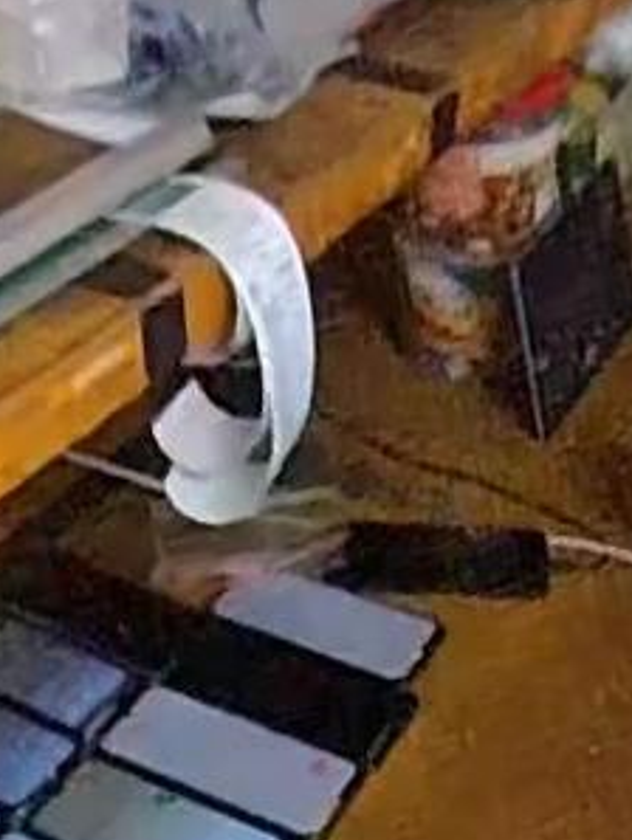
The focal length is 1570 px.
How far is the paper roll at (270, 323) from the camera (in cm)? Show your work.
Opposite edges: (180, 174), (245, 520)
True size ≈ 19.1 cm
Size in pixels = √((245 − 180)² + (520 − 174)²) = 352 px
Distance = focal length × true size ÷ size in pixels = 1570 × 19.1 ÷ 352 = 85.2 cm
